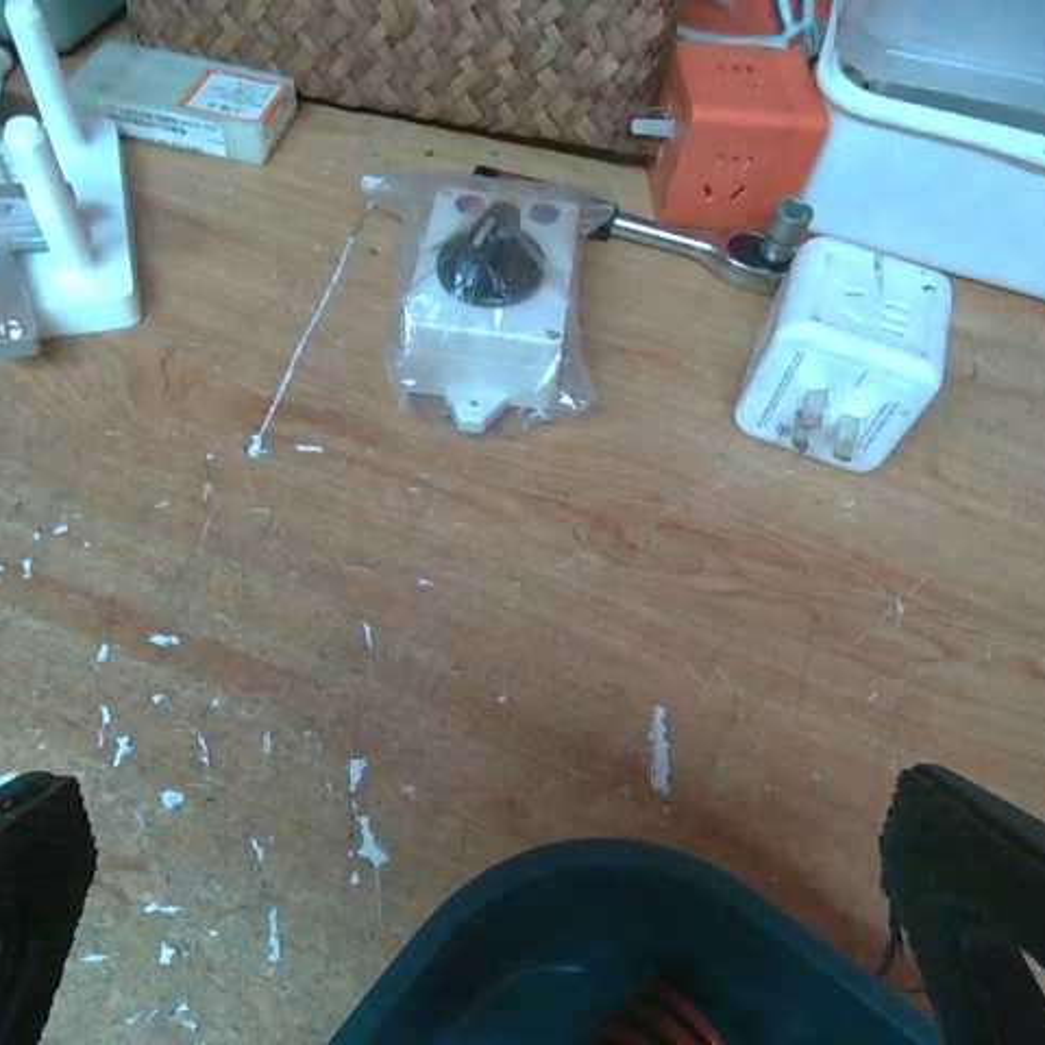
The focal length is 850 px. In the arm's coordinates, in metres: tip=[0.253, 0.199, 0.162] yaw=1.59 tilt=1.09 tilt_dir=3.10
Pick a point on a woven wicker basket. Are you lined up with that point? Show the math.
Woven wicker basket: at (556, 70)
Going straight down, the gripper lands at: (449, 933)
Error right in the image ~ 0.040 m
Error up in the image ~ 0.349 m
Image right, in the arm's axes = (cos(yaw), sin(yaw)) = (cos(1.59), sin(1.59)) = (-0.019, 1.000)
Image up, in the arm's axes = (-sin(yaw), cos(yaw)) = (-1.000, -0.019)
Move = error right * image right + error up * image up = 0.040 * (-0.019, 1.000) + 0.349 * (-1.000, -0.019) = (-0.350, 0.033) m
Target = tip + move = (0.253, 0.199) + (-0.350, 0.033) = (-0.097, 0.232) m
Length of the move = sqrt((-0.350)**2 + 0.033**2) = 0.352 m
Lined up (within 0.02 m)? 0.352 >= 0.02, so no
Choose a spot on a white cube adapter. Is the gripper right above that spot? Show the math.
White cube adapter: at (845, 371)
Going straight down, the gripper lands at: (449, 933)
Error right in the image ~ 0.130 m
Error up in the image ~ 0.177 m
Image right, in the arm's axes = (cos(yaw), sin(yaw)) = (cos(1.59), sin(1.59)) = (-0.019, 1.000)
Image up, in the arm's axes = (-sin(yaw), cos(yaw)) = (-1.000, -0.019)
Move = error right * image right + error up * image up = 0.130 * (-0.019, 1.000) + 0.177 * (-1.000, -0.019) = (-0.179, 0.127) m
Target = tip + move = (0.253, 0.199) + (-0.179, 0.127) = (0.074, 0.326) m
Length of the move = sqrt((-0.179)**2 + 0.127**2) = 0.219 m
Lined up (within 0.02 m)? 0.219 >= 0.02, so no
